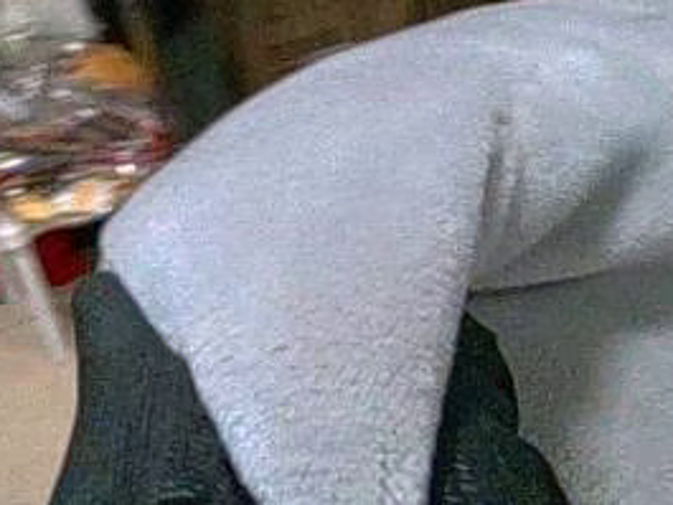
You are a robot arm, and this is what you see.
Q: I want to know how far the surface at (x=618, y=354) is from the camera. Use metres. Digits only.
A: 0.112
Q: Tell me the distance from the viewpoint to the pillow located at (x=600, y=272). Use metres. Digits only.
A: 0.108
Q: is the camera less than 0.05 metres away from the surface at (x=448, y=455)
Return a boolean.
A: false
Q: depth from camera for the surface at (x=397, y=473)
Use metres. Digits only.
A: 0.062
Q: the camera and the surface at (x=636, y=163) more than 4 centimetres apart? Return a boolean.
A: true
